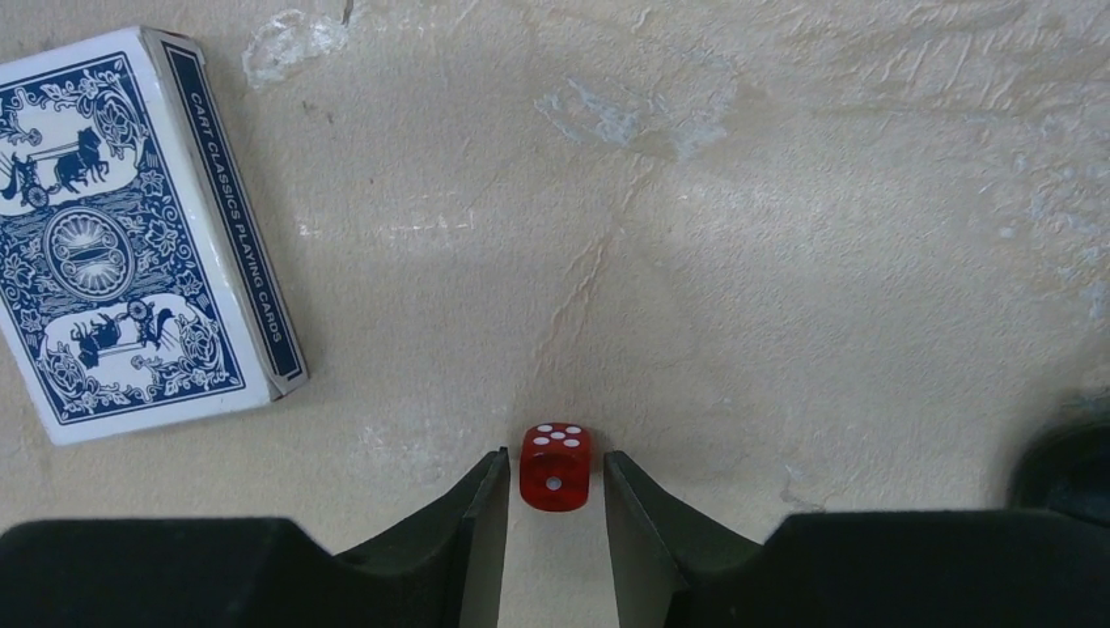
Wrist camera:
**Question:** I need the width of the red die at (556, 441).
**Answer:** Roughly 1.7cm

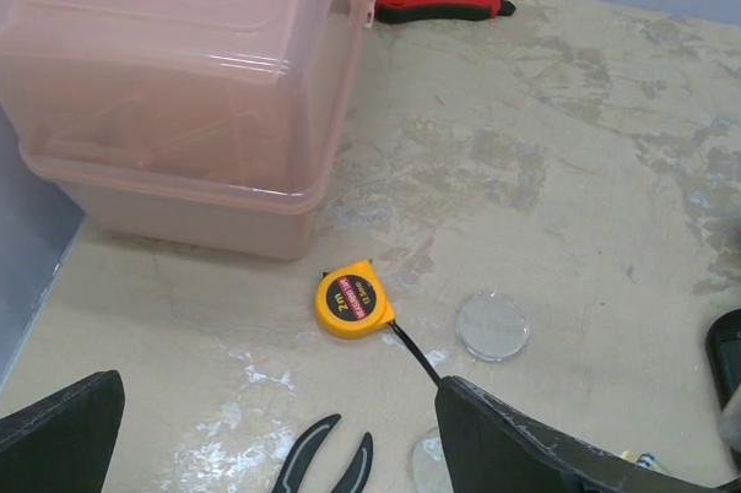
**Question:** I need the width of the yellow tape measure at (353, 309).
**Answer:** Roughly 5.7cm

